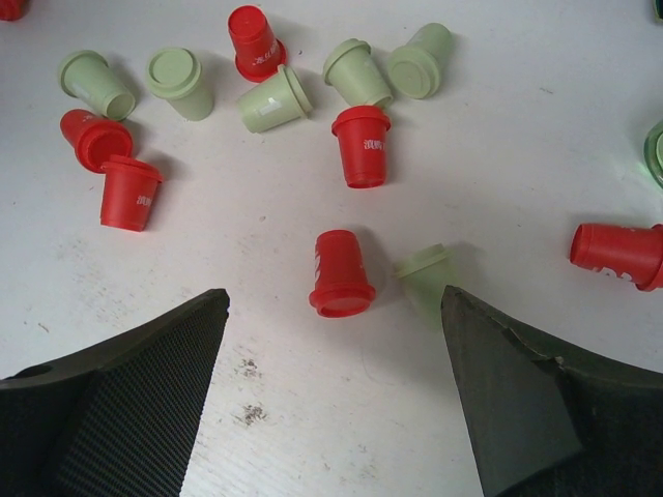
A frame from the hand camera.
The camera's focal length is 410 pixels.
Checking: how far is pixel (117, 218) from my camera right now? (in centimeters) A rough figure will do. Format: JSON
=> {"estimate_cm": 25}
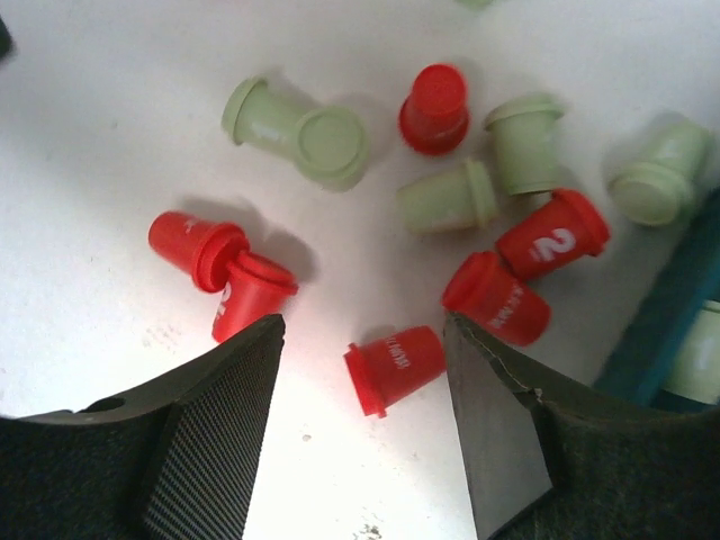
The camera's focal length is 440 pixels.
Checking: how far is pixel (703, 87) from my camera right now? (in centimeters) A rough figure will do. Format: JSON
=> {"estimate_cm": 23}
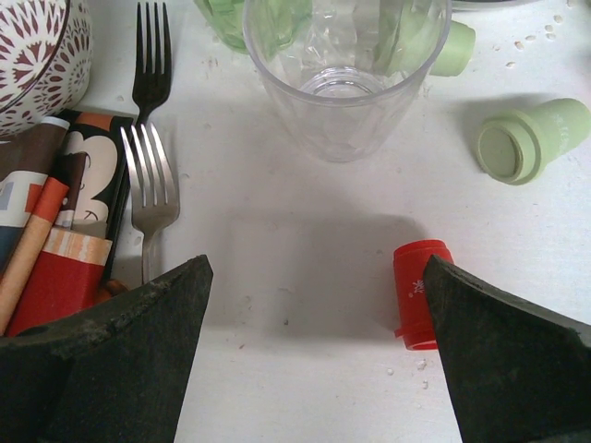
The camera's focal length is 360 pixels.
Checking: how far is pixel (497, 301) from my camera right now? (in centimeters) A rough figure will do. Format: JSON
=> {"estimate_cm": 9}
